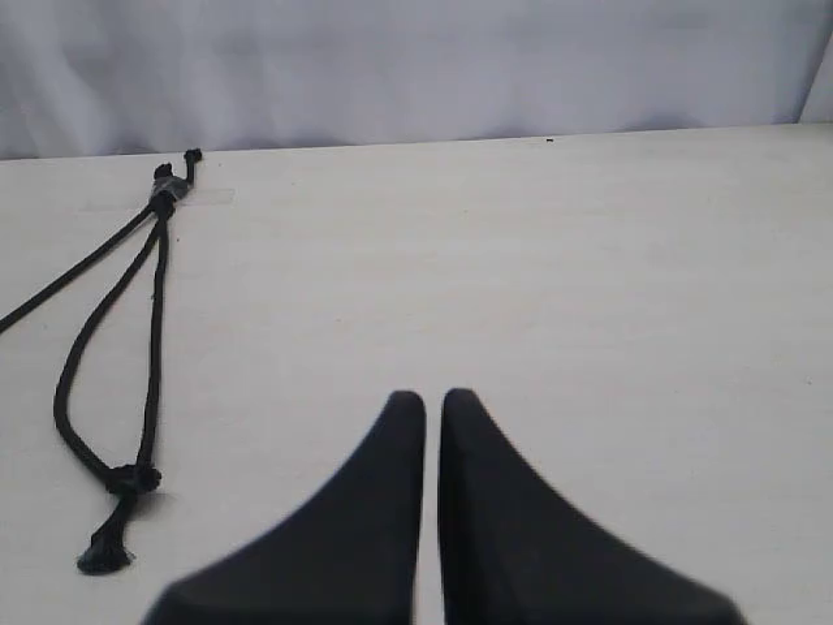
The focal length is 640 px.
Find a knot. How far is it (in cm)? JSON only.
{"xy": [128, 478], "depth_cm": 32.5}
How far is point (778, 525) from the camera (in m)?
0.307
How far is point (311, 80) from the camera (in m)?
0.673
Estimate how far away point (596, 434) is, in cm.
35.7
